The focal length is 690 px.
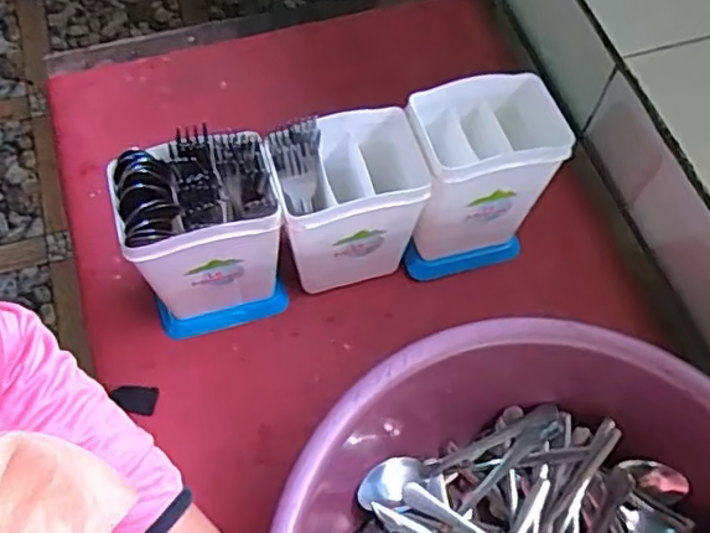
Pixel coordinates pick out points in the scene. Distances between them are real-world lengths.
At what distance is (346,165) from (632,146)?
317 mm

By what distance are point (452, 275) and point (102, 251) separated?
0.349m

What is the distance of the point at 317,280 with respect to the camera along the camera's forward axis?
2.100 ft

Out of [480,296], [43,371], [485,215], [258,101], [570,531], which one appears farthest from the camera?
[258,101]

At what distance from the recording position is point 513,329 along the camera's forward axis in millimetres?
535

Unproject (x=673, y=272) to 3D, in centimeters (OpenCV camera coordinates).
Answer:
(31.5, 0.6, 68.6)

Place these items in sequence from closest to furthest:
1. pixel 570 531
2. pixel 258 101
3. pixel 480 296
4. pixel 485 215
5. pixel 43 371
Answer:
pixel 43 371 → pixel 570 531 → pixel 485 215 → pixel 480 296 → pixel 258 101

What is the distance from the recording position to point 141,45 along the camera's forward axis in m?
0.815

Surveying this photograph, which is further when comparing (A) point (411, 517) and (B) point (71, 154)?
(B) point (71, 154)

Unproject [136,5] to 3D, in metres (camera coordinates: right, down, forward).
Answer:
(-0.553, -0.661, 1.754)

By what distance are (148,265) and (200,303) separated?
0.304ft

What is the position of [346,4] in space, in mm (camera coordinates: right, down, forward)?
(-11, -328, 867)

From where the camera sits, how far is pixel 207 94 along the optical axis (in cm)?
79.0

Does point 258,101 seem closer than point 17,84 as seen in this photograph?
Yes

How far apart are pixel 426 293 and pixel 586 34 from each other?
0.550m

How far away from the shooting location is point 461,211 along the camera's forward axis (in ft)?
1.980

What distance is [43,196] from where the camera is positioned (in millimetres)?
1498

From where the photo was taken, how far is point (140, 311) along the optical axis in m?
0.660

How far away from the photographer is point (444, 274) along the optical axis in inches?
26.96

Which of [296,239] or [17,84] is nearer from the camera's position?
[296,239]

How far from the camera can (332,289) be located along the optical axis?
674mm

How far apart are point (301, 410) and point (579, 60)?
715 mm

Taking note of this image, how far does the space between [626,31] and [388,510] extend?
533mm
